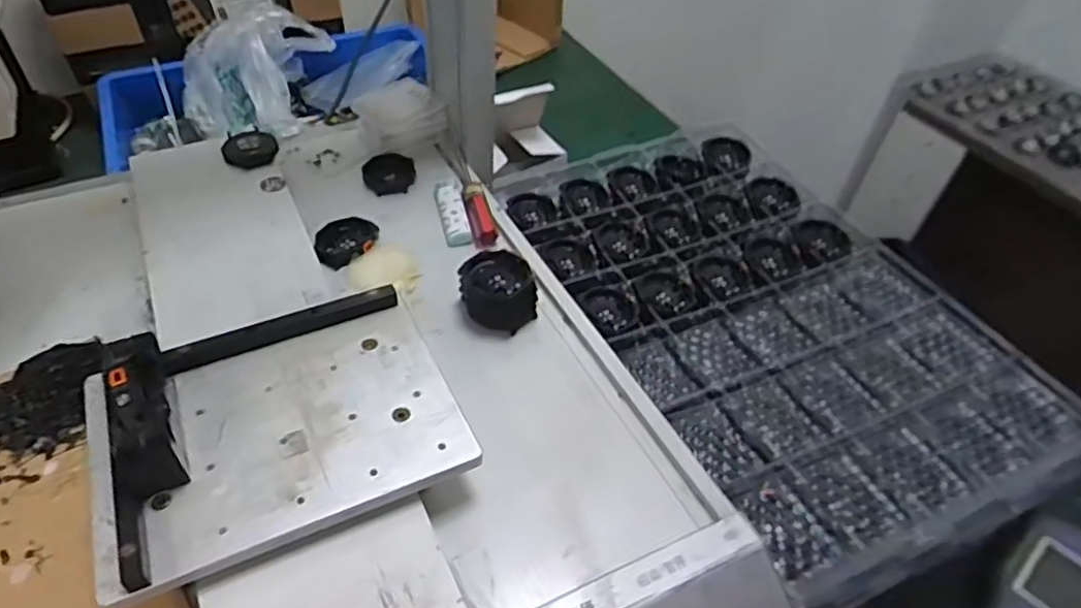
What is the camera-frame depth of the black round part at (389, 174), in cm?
60.6
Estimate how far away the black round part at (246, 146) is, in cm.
59.0
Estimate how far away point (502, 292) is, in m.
0.463
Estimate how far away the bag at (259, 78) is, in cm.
85.3
